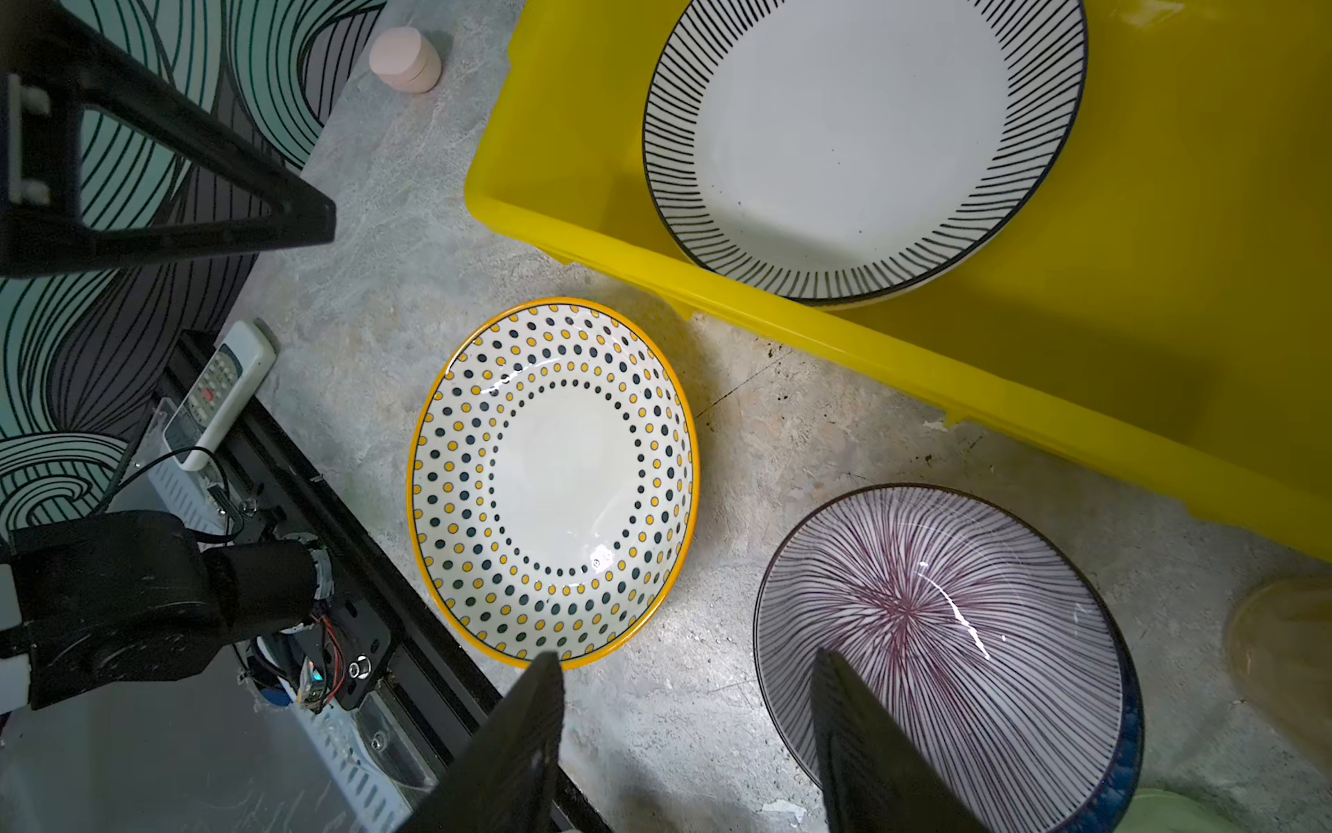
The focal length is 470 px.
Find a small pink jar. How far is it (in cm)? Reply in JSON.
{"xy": [404, 60], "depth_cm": 37.8}
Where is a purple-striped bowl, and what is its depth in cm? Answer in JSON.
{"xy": [937, 627], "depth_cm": 19.7}
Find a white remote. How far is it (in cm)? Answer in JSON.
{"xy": [216, 389], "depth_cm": 42.1}
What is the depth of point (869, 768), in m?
0.066
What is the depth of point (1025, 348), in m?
0.231
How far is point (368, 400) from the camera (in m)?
0.384
